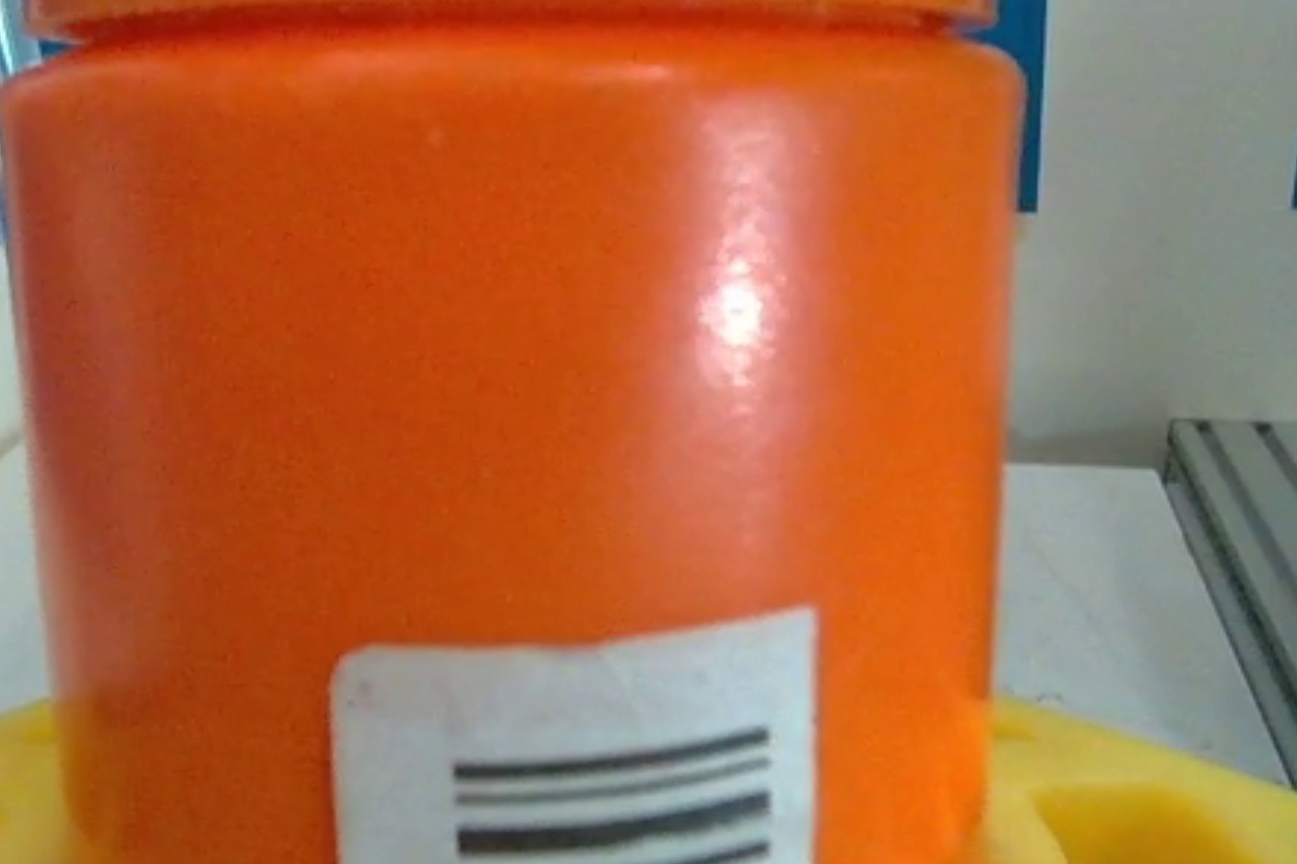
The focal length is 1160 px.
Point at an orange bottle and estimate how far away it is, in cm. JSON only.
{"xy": [511, 479], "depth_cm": 5.0}
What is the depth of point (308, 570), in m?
0.051
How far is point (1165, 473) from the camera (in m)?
0.656
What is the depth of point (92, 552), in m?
0.057
